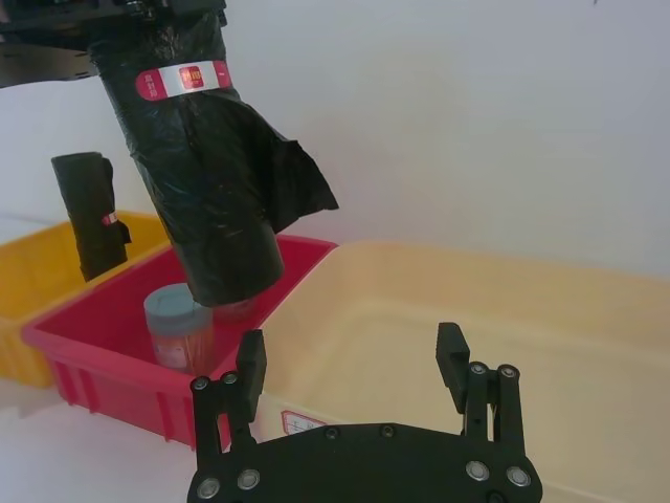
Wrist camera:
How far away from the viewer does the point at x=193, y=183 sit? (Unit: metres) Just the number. 0.15
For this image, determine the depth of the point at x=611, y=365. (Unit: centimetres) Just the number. 37
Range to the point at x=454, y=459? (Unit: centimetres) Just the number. 10
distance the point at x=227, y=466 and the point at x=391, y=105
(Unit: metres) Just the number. 0.42
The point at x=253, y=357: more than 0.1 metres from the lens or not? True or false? True
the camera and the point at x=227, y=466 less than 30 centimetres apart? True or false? True
